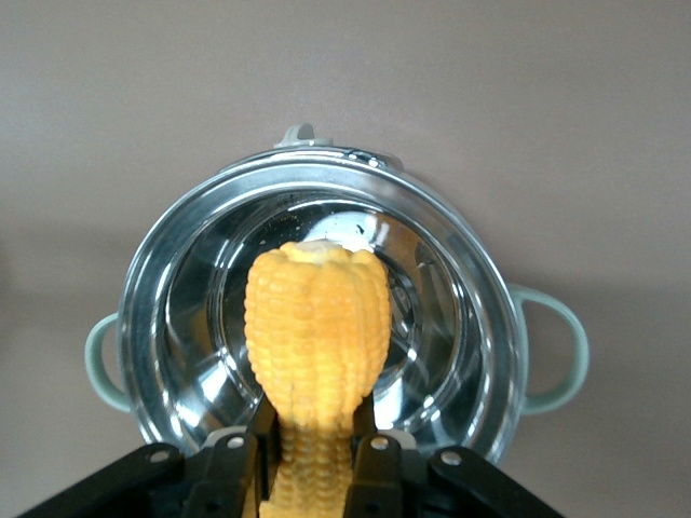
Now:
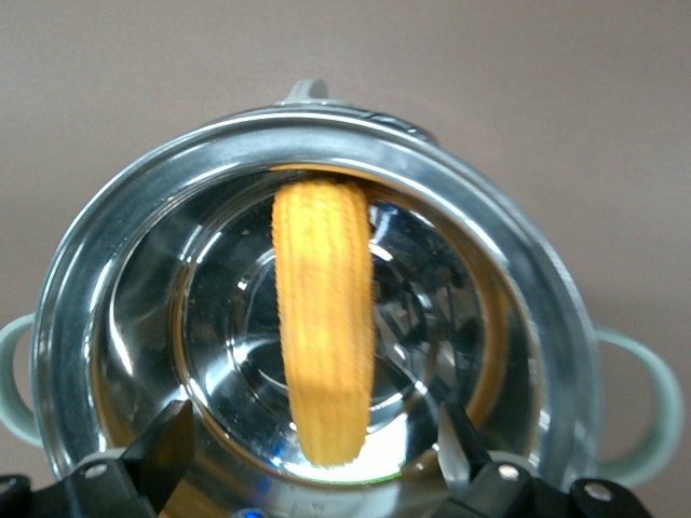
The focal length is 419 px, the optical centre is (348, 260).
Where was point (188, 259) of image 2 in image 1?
[221, 265]
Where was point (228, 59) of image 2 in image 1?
[238, 105]
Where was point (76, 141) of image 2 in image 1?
[125, 181]
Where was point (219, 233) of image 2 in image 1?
[242, 244]
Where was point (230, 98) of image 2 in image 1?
[242, 136]
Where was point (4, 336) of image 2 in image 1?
[95, 332]
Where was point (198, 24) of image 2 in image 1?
[212, 80]
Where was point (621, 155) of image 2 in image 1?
[563, 152]
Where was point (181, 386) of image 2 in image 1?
[221, 360]
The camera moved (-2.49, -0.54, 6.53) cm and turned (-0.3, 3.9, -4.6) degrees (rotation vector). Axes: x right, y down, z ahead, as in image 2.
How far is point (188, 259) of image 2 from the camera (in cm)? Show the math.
Match in image 1: (221, 265)
Lens distortion: small
With the camera's turn undone = (221, 265) rotated by (0.3, -3.9, 4.6) degrees = (189, 251)
Disparity in y = 251 − 259 = -8 px, too small to triangulate
Estimated depth ≈ 22.2 cm
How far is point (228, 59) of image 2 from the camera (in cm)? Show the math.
Match in image 1: (238, 105)
Lens distortion: small
With the camera's turn undone = (238, 105) rotated by (0.3, -3.9, 4.6) degrees = (220, 90)
Disparity in y = 90 − 59 = 31 px
Pixels from centre = 90 − 260 = -170 px
Depth = (focal length × move down − pixels from centre × move ahead) ÷ disparity = (419 × (-0.54) − (-170) × 6.53) ÷ 31 = (-226.26 − (-1110.1)) ÷ 31 = 883.84 ÷ 31 = 28.5 cm
